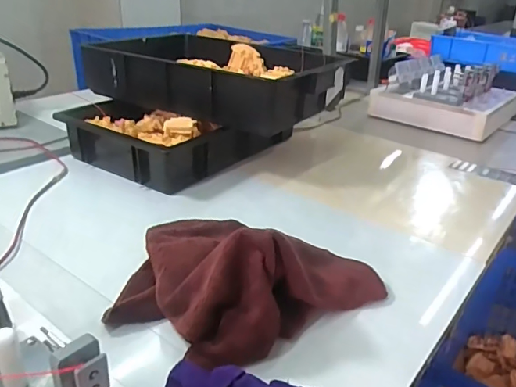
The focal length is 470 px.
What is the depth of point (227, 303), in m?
0.482
